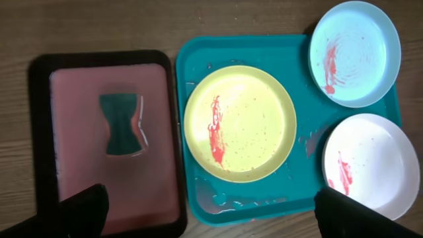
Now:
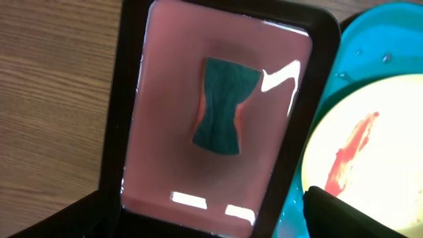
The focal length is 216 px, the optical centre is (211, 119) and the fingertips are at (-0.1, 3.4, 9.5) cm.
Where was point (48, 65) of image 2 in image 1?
out of view
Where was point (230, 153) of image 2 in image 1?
[135, 150]
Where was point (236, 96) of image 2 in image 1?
[125, 113]
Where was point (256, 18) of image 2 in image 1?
[125, 65]
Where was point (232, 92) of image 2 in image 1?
[121, 111]
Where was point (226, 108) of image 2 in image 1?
[122, 123]
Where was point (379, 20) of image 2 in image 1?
[195, 47]
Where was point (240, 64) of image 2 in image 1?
[121, 92]
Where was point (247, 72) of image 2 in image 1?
[127, 96]
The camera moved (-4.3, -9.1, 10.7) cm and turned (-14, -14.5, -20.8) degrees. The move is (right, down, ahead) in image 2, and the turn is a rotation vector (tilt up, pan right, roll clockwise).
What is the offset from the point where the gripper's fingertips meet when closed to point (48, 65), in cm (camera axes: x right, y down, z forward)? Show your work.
In image 1: out of view, so can't triangulate
Depth ≈ 24.5 cm
Right of the camera ≈ -18.8 cm
Down from the camera ≈ -6.3 cm
Offset = (right, down, depth) - fingertips = (-18.8, -6.3, 24.5) - (-0.1, 3.4, 9.5) = (-18.7, -9.7, 15.0) cm
Between the fingers? no
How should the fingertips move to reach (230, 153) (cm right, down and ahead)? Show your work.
In image 1: (135, 150)
Lens distortion: small
Without the rotation = (135, 150) rotated by (14, 14.5, 20.8) degrees = (195, 79)
Parallax in y = 79 - 153 = -74 px
Pixels from centre = 79 - 119 = -40 px
Depth = (focal length × move down - pixels from centre × move ahead) / parallax = (216 × (-9.1) - (-40) × 10.7) / (-74) = (-1965.6 - (-428)) / (-74) = -1537.6 / (-74) = 20.8 cm
Right of the camera = (x - centre x) × depth / focal length = (230 - 211) × 20.8 / 216 = 1.8 cm
Down from the camera = (y - centre y) × depth / focal length = (153 - 119) × 20.8 / 216 = 3.3 cm
Offset = (right, down, depth) - fingertips = (1.8, 3.3, 20.8) - (-0.1, 3.4, 9.5) = (1.9, -0.1, 11.3) cm
Between the fingers? no
